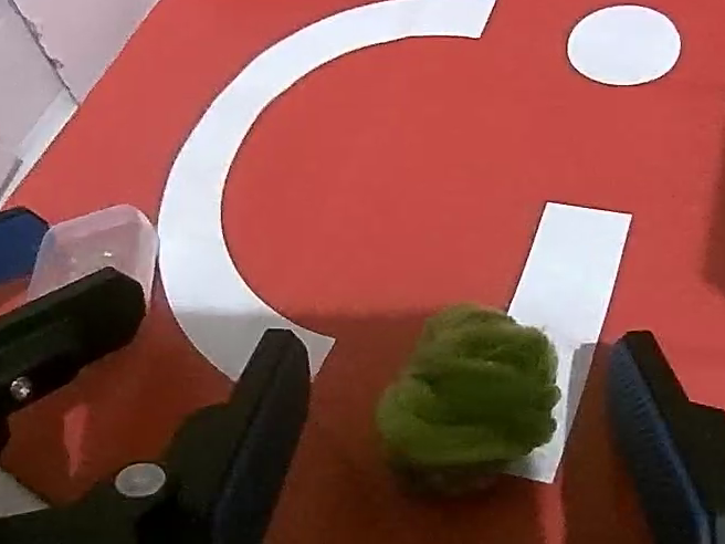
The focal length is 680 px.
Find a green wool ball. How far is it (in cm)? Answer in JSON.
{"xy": [468, 403], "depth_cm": 10.2}
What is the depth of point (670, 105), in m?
0.170
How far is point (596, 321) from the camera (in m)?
0.138
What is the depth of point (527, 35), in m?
0.196
